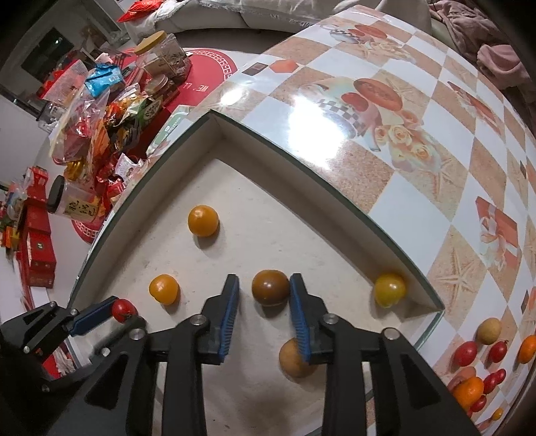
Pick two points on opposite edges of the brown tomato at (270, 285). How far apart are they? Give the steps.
Physical size ≈ 2.2 cm
Edges: (270, 269), (270, 307)
Apparent size = 307 - 269 = 38 px
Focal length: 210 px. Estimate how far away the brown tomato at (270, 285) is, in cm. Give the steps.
Depth = focal length · physical size / apparent size = 210 · 2.2 / 38 = 12.2 cm
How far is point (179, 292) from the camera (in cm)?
14.1
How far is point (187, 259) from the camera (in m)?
0.146
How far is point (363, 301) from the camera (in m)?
0.118
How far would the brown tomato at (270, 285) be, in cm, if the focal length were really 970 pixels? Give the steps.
Depth = focal length · physical size / apparent size = 970 · 2.2 / 38 = 56.2 cm
